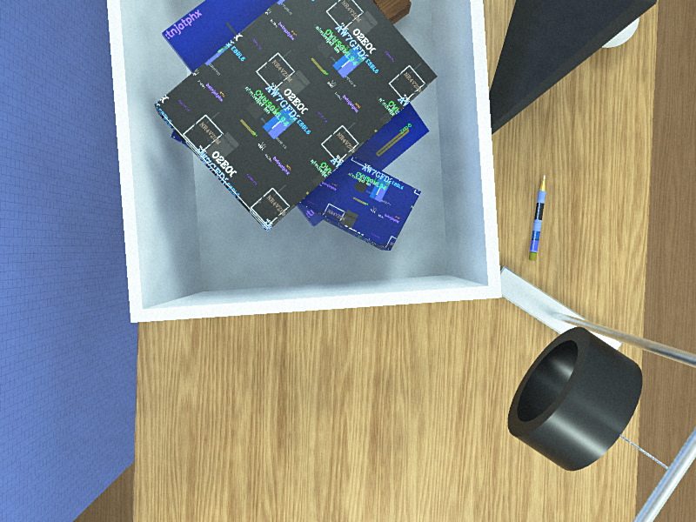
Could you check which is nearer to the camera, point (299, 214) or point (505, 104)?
point (505, 104)

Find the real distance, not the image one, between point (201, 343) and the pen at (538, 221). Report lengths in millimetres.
~407 millimeters

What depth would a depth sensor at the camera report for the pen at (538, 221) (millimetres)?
~739 millimeters

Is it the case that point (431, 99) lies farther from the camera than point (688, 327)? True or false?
false

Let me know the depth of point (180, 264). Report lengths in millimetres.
~658 millimeters

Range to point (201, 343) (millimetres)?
~751 millimeters

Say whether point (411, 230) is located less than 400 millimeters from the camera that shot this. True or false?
false

